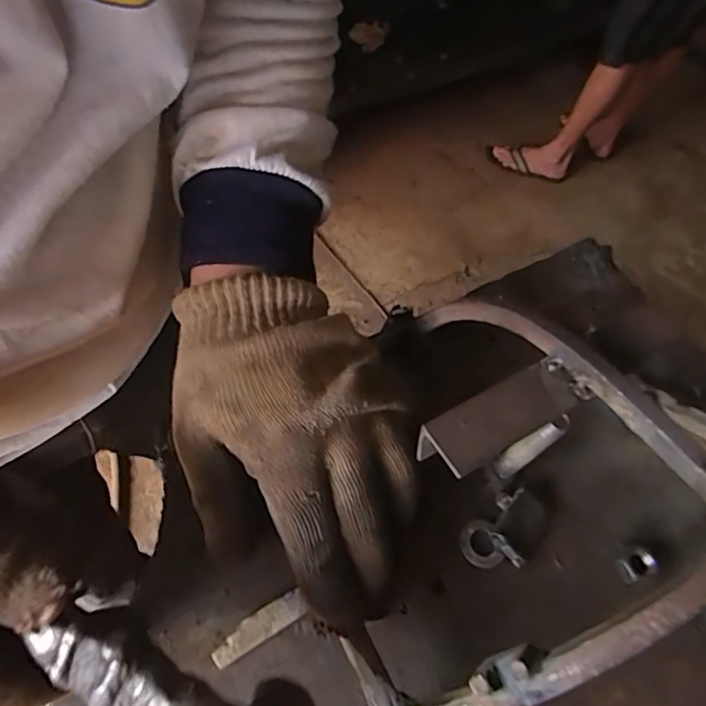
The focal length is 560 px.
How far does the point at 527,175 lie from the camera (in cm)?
171.4

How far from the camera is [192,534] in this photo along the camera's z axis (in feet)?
0.888

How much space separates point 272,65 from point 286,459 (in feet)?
0.639

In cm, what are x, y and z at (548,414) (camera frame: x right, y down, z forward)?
(8.0, 2.5, 22.6)

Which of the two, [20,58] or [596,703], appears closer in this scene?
[20,58]

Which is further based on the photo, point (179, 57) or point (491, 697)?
point (179, 57)

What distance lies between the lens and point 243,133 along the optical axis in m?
0.268

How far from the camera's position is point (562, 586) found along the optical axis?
287 mm

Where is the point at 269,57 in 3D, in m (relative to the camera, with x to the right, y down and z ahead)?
(-0.042, -0.148, 0.279)

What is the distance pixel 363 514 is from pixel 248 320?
10.2cm

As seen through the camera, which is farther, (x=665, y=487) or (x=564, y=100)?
(x=564, y=100)

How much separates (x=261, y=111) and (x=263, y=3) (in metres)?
0.055

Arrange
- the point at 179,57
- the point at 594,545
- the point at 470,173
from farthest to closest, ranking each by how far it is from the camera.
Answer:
the point at 470,173, the point at 594,545, the point at 179,57

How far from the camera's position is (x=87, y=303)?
0.825ft

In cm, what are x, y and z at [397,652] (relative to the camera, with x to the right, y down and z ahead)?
(2.0, 13.9, 25.7)

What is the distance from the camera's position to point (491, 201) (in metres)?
1.707

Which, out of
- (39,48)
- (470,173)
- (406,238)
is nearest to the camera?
(39,48)

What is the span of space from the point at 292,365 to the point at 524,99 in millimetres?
1790

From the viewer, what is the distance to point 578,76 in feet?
5.426

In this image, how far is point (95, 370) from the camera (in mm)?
304

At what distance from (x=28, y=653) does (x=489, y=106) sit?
6.291 feet

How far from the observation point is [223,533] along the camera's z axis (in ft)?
0.847

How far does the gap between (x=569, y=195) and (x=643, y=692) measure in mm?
1694
